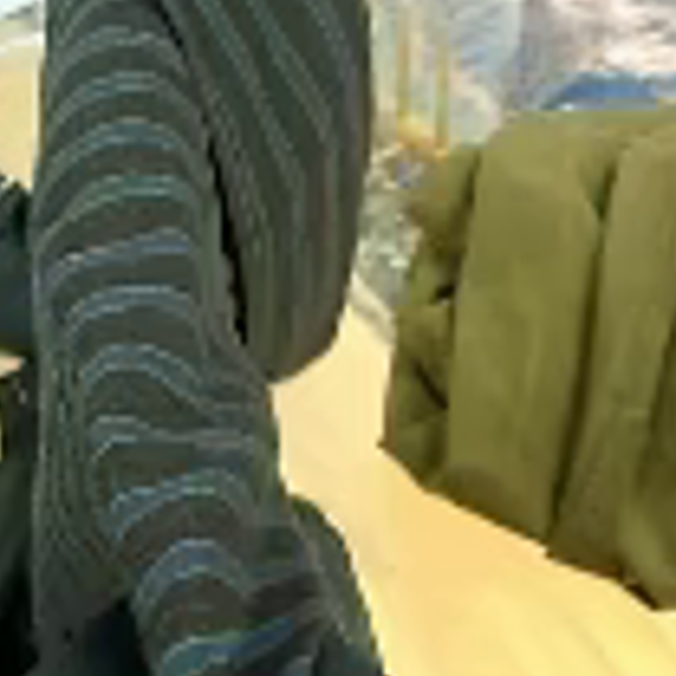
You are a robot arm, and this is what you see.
Q: what's the gap in depth from the surface at <575, 295> to the surface at <386, 295>
(a) 23 centimetres
(b) 4 centimetres
(c) 8 centimetres
(d) 13 centimetres
A: (d) 13 centimetres
